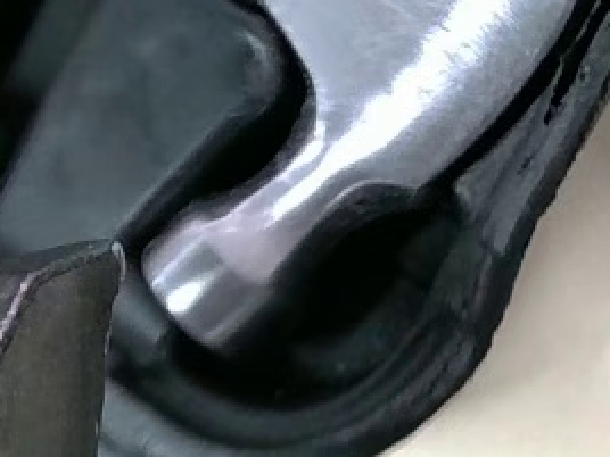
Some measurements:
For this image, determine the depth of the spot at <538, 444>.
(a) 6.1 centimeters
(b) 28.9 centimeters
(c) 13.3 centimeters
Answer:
c
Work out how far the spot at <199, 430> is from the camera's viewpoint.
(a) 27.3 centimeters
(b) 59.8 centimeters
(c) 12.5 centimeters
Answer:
c
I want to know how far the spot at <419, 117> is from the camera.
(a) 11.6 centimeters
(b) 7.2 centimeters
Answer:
a
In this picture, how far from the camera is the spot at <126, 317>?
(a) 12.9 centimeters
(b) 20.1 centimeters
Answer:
a
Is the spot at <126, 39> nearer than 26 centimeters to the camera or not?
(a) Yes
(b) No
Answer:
a
